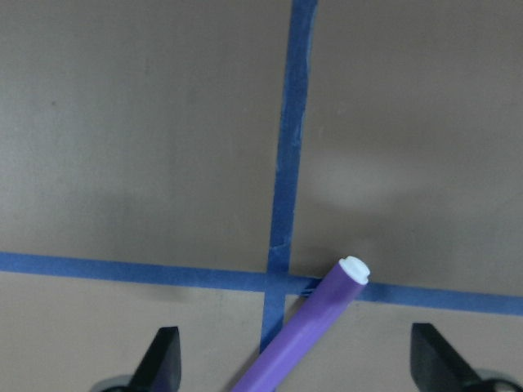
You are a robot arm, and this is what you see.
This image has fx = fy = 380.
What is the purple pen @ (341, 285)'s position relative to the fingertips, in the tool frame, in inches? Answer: 0.8 to the right, 0.8 up and 0.1 forward
